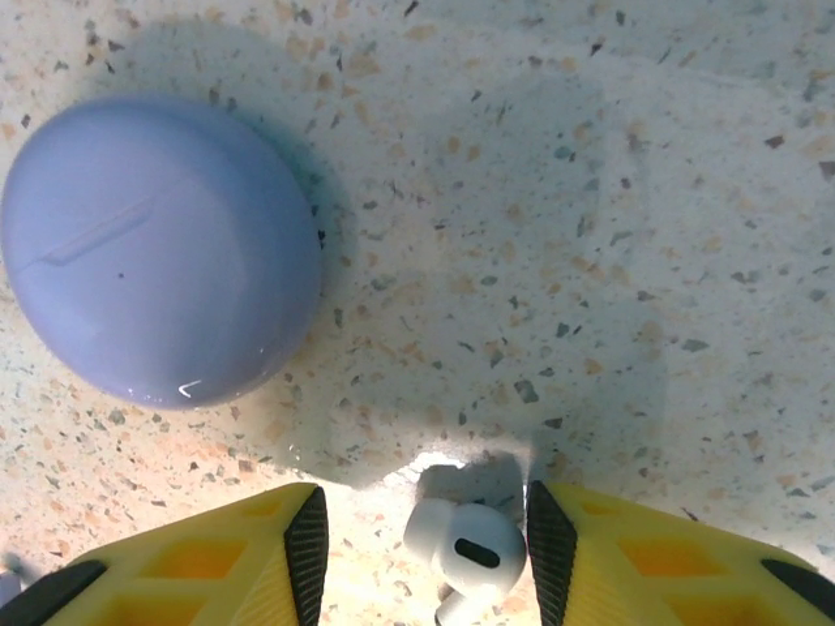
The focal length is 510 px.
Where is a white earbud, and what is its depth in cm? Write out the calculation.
Pixel: (471, 544)
Edge pixels: (431, 568), (519, 532)
Size in pixels = sqrt((519 - 431)^2 + (568 - 532)^2) = 95 px
Real size: about 1.7 cm
Depth = focal length * real size / size in pixels = 510 * 1.7 / 95 = 9.1 cm
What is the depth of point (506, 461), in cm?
9.4
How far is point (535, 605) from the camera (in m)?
0.10
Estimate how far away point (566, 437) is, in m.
0.09
